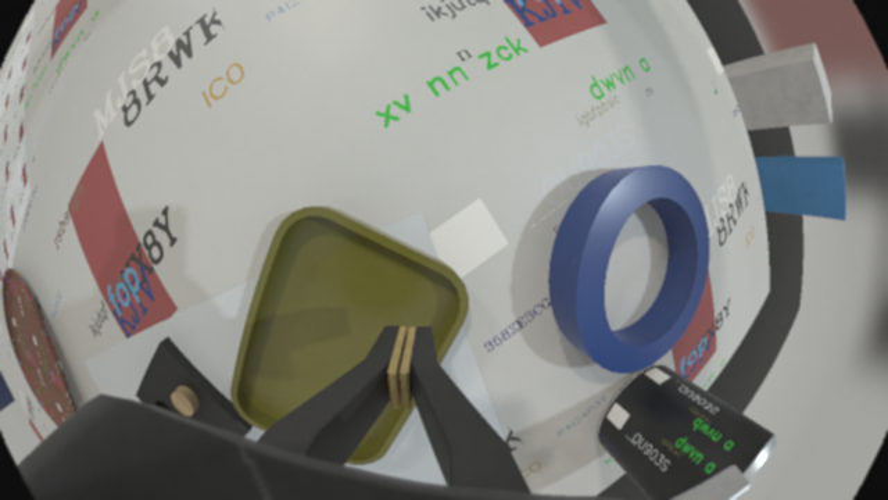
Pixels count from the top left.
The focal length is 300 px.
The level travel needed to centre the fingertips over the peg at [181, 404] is 13.2 centimeters.
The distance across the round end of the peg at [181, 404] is 1.5 centimeters.
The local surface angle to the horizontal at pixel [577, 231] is 90°.
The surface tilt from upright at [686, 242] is 0°.
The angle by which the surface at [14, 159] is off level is 0°.
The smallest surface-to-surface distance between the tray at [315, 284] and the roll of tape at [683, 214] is 4.3 centimeters.
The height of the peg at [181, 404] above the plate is 0.7 centimeters.
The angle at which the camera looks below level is 77°.
